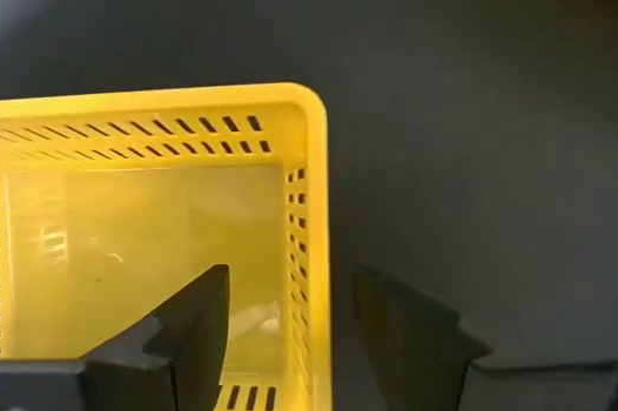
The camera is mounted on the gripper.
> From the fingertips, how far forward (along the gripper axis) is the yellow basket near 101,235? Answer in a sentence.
The remaining forward travel before the fingers are even with the yellow basket near 101,235 is 6.1 cm.
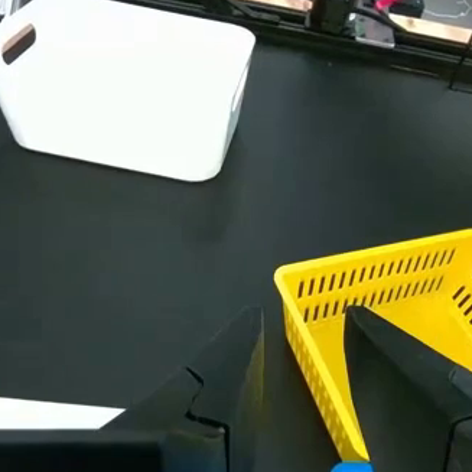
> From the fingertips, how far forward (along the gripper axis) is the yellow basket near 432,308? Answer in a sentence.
The remaining forward travel before the fingers are even with the yellow basket near 432,308 is 20.3 cm.
